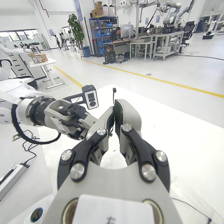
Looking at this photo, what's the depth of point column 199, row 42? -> Approximately 436.2 centimeters.
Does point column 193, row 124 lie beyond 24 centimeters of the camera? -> yes
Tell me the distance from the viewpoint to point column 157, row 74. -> Roughly 247.5 centimeters.
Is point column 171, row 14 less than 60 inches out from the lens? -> no
